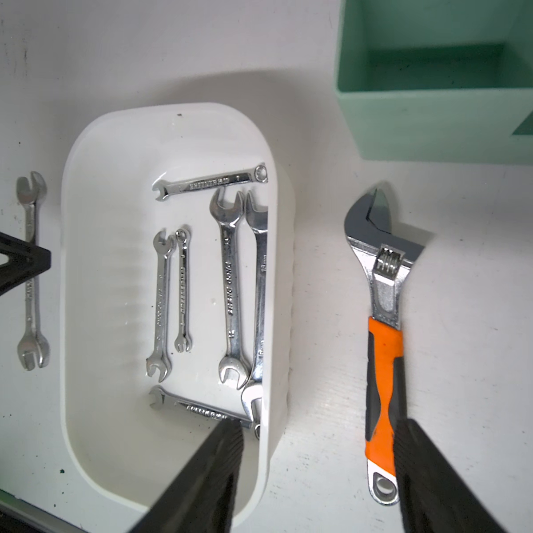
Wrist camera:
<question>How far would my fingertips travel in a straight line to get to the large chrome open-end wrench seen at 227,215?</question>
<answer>About 178 mm straight-line.</answer>
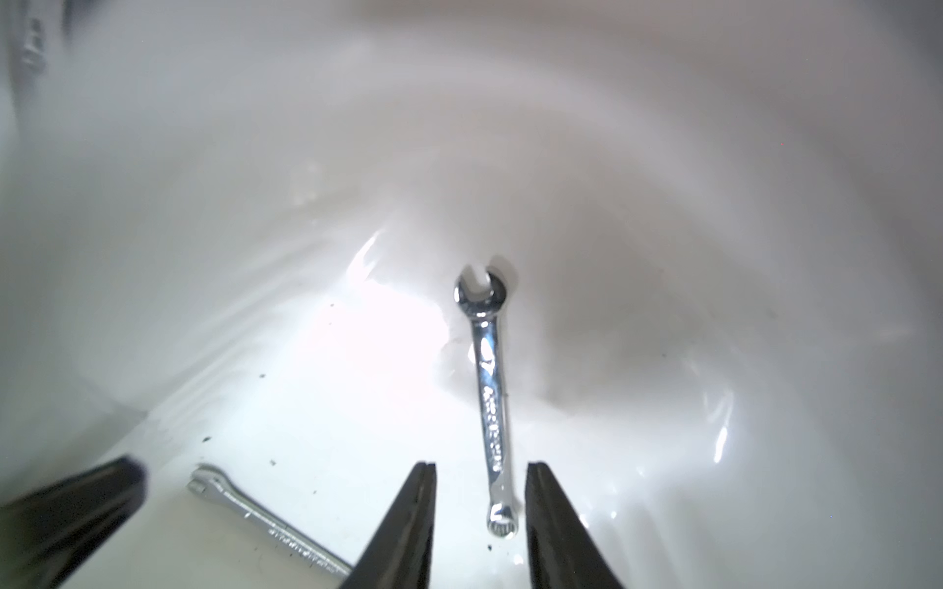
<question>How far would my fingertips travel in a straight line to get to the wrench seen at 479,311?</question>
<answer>About 46 mm straight-line.</answer>
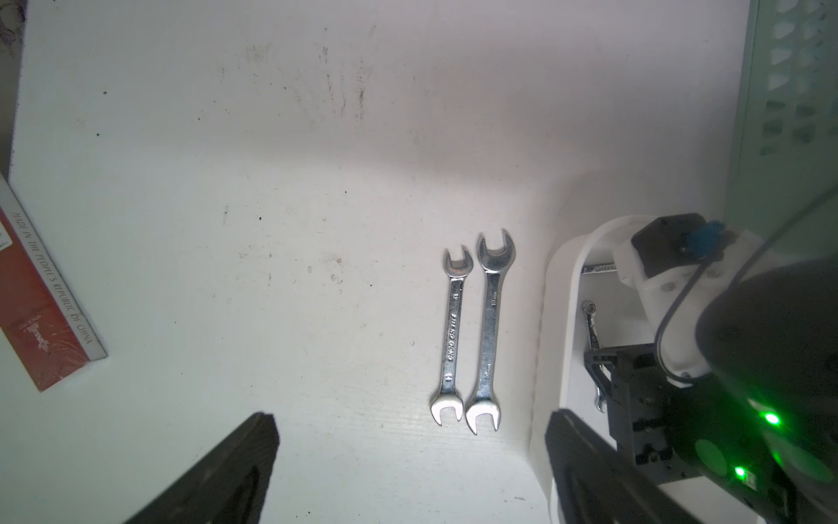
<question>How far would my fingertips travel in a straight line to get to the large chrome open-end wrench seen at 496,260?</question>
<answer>About 199 mm straight-line.</answer>
